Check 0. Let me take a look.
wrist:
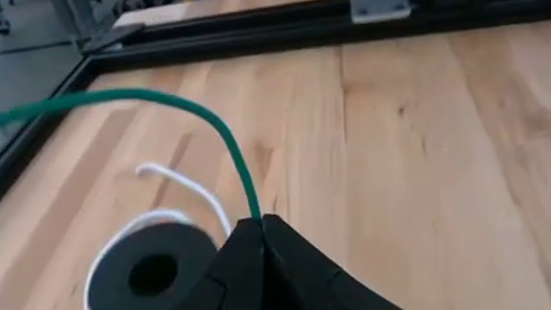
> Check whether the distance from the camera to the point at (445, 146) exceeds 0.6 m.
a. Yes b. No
b.
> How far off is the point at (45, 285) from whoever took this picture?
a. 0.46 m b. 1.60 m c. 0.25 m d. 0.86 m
c.
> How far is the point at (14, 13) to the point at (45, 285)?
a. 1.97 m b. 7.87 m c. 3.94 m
c.
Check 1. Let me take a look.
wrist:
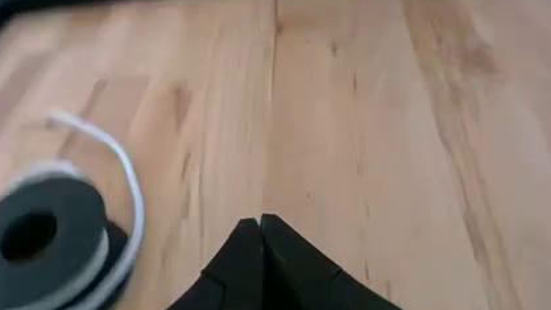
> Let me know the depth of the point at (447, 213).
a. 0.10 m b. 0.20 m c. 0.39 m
b.
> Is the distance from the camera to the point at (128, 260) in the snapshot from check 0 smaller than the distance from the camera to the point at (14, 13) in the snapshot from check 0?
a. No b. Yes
b.
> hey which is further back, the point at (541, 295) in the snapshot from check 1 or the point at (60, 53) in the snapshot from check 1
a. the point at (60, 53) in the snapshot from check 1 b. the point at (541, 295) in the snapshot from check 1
a.
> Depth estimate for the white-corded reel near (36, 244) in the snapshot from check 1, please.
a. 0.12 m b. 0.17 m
b.
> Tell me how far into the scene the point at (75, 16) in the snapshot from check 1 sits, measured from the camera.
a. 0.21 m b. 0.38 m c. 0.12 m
b.
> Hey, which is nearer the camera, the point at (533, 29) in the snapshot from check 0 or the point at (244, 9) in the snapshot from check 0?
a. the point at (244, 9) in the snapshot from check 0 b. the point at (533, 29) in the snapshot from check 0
b.
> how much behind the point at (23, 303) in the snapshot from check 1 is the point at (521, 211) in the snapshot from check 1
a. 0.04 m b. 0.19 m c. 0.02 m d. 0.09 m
a.
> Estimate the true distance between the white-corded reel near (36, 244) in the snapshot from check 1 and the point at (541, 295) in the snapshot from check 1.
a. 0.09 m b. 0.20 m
b.
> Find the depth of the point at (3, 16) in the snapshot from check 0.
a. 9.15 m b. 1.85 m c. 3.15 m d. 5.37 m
c.
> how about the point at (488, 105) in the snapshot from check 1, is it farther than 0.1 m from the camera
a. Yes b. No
a.
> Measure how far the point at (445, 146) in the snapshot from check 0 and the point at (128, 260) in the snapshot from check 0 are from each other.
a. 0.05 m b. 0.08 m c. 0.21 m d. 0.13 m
c.
